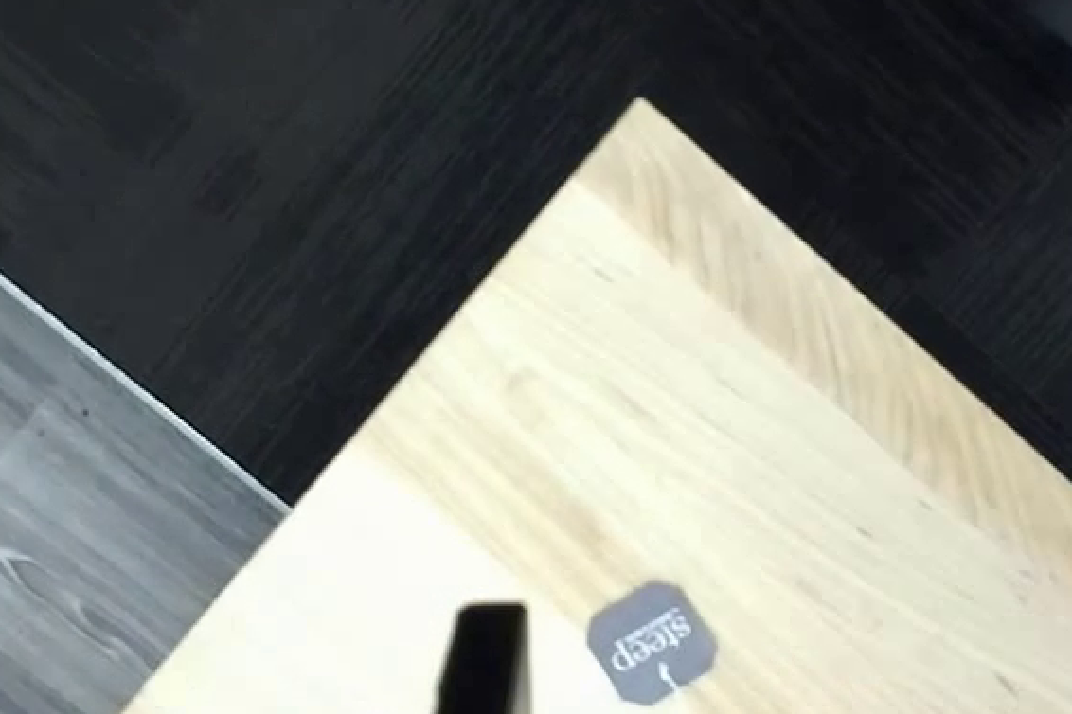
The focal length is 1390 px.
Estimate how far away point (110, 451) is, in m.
1.22
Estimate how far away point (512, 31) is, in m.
1.16
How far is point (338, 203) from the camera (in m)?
1.18
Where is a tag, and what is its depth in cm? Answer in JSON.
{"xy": [654, 642], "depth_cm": 35.4}
